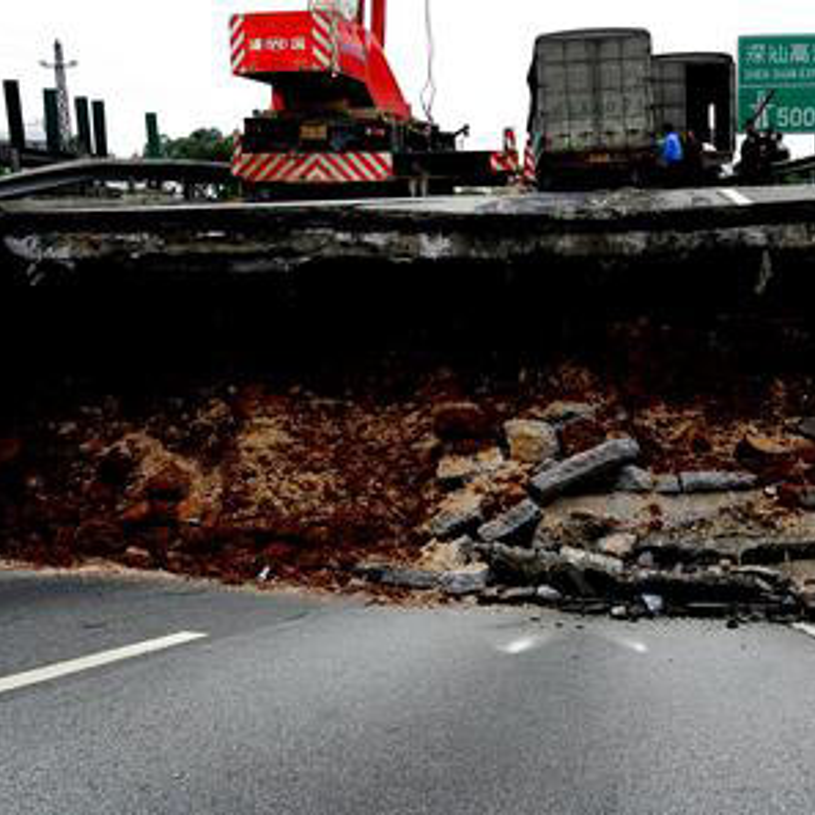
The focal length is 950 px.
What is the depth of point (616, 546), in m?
6.867
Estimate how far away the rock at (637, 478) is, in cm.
739.5
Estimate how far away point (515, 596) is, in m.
6.180
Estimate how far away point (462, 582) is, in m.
6.395
